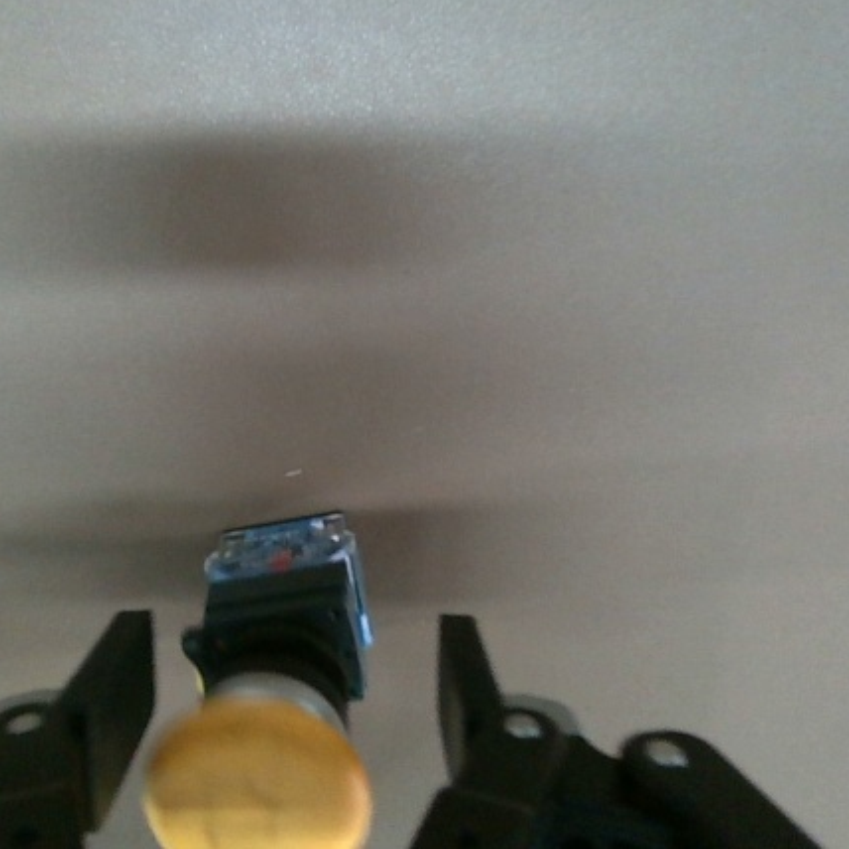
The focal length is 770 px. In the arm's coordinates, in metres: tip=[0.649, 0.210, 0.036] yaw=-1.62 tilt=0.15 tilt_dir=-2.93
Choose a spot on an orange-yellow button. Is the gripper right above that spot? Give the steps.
Orange-yellow button: pixel (252, 774)
Where the gripper would land: (301, 655)
Error right in the picture ≈ -0.007 m
Error up in the picture ≈ 0.006 m (as if seen from straight overhead; perspective puts the point's pixel below the landing spot)
Picture right, in the arm's axes = (cos(yaw), sin(yaw)) = (cos(-1.62), sin(-1.62)) = (-0.049, -0.999)
Picture up, in the arm's axes = (-sin(yaw), cos(yaw)) = (0.999, -0.049)
Move = error right × picture right + error up × picture up = -0.007 × (-0.049, -0.999) + 0.006 × (0.999, -0.049) = (0.006, 0.007) m
Target = tip + move = (0.649, 0.210) + (0.006, 0.007) = (0.655, 0.217) m
Distance to move = √(0.006² + 0.007²) = 0.009 m
Lined up (within 0.02 m)? 0.009 < 0.02, so yes
